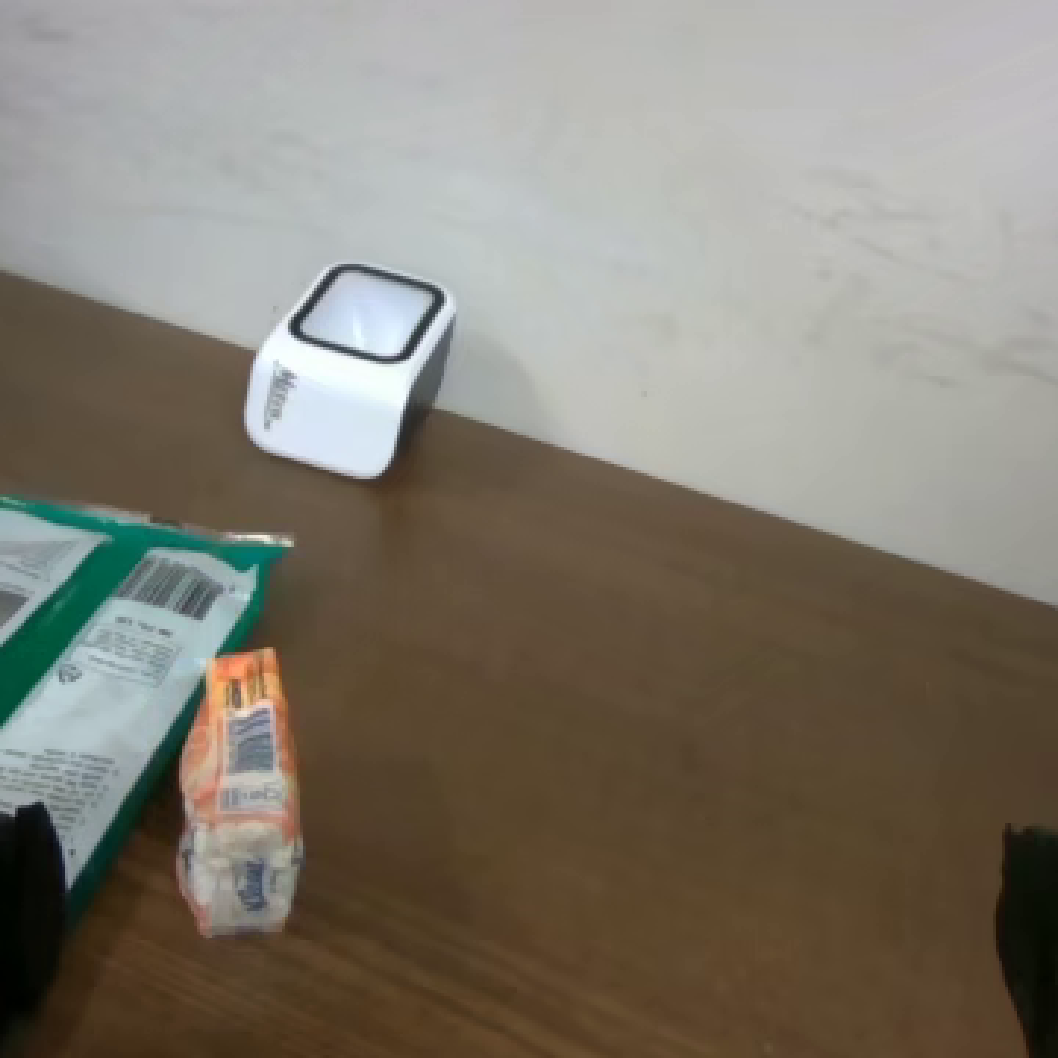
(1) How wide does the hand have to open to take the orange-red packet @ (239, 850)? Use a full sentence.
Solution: Edge to edge, the orange-red packet @ (239, 850) spans 3.1 cm.
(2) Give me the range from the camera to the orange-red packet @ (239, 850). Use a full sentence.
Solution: The orange-red packet @ (239, 850) sits 25.8 cm from the camera.
